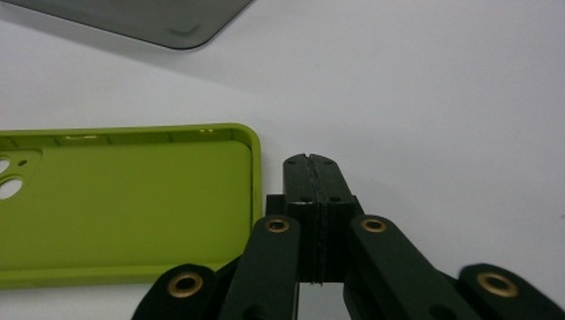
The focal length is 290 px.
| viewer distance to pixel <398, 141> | 16.0 cm |
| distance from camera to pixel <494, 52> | 21.0 cm |
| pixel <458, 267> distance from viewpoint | 11.9 cm |
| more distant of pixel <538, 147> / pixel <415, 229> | pixel <538, 147> |
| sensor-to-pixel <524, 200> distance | 13.7 cm |
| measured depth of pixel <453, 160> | 15.2 cm |
